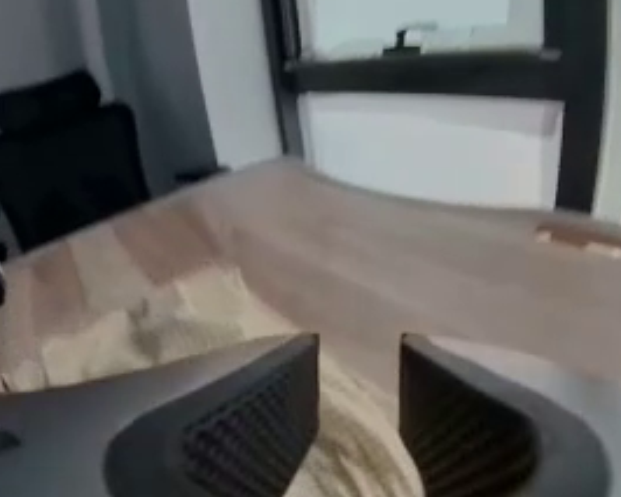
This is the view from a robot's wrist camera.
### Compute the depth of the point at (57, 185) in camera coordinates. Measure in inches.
39.1 inches

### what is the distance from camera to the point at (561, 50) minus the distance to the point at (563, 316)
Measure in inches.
7.2 inches

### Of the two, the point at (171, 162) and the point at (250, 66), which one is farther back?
The point at (171, 162)

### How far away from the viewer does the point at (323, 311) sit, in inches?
14.5 inches

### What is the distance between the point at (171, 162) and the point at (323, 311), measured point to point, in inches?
50.9 inches

